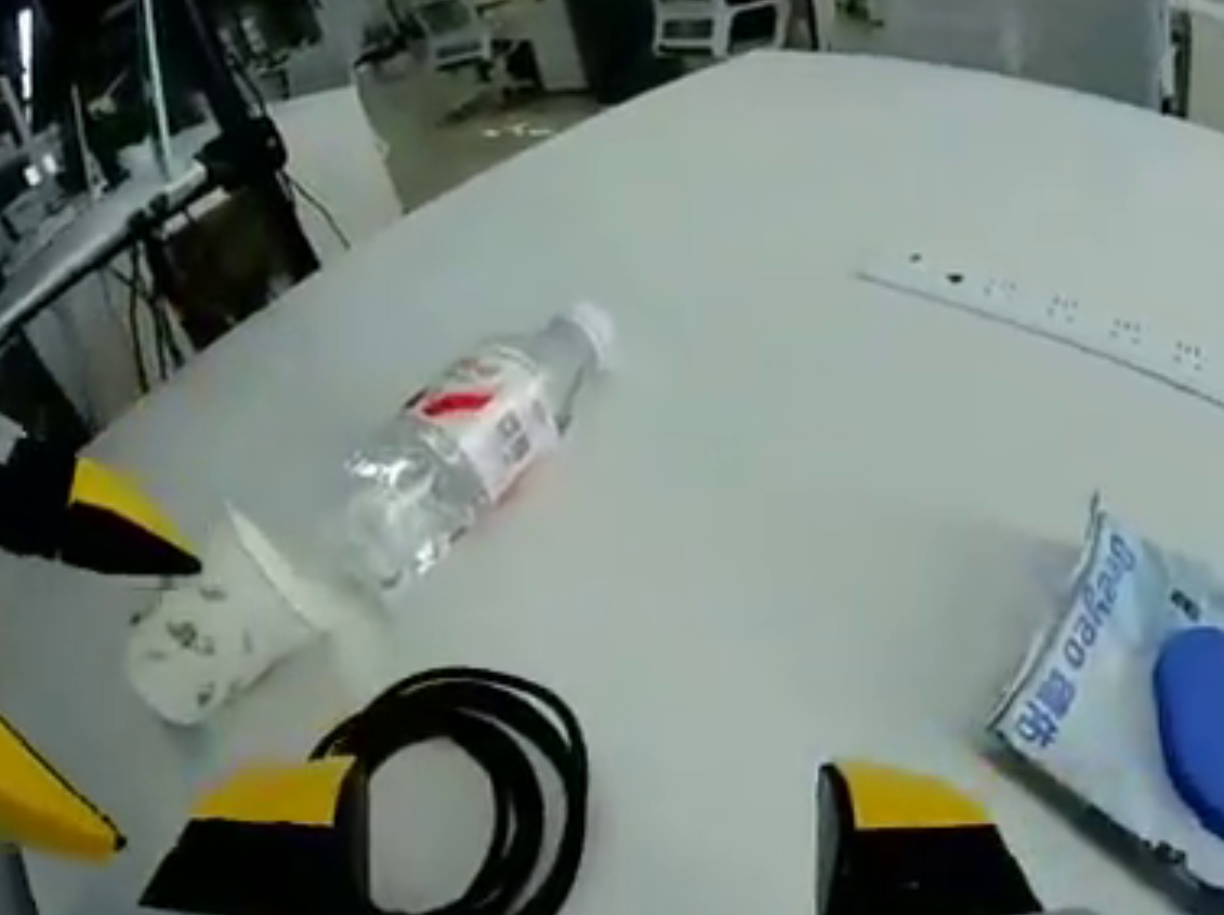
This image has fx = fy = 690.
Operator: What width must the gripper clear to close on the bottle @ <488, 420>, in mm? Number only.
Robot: 57
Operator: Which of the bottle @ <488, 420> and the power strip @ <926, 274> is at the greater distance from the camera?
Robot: power strip
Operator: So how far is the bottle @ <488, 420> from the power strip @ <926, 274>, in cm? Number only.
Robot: 28.2
